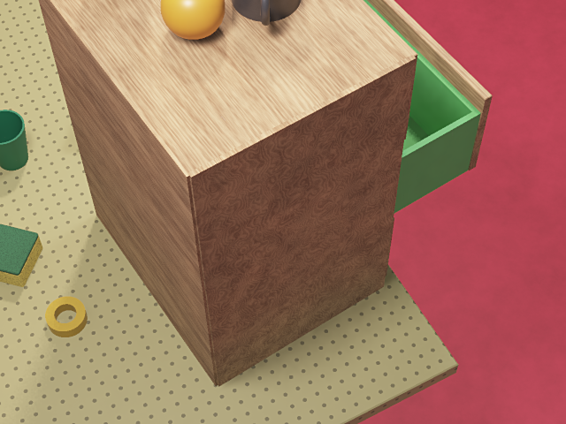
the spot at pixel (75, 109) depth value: 141 cm.
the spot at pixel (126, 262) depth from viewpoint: 161 cm.
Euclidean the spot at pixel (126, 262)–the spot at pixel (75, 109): 30 cm.
